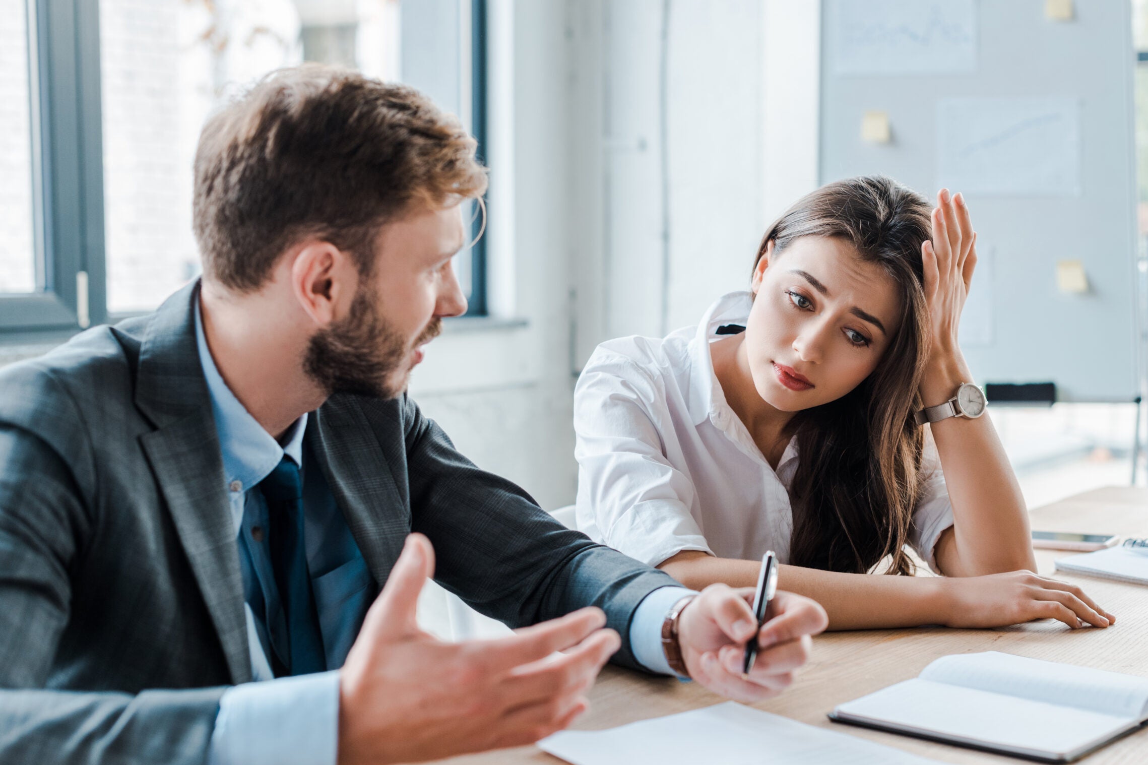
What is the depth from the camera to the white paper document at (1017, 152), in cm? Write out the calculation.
Edges: (936, 146), (1080, 146)
True size parallel to the image plane ~ 36.4 cm
Apparent size = 1080 - 936 = 144 px
Focal length ~ 1170 px
Depth = focal length * true size / apparent size = 1170 * 36.4 / 144 = 295.8 cm
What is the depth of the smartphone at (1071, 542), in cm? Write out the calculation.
Edges: (1031, 537), (1119, 542)
True size parallel to the image plane ~ 14.0 cm
Apparent size = sqrt((1119 - 1031)**2 + (542 - 537)**2) = 88 px
Depth = focal length * true size / apparent size = 1170 * 14.0 / 88 = 186.1 cm
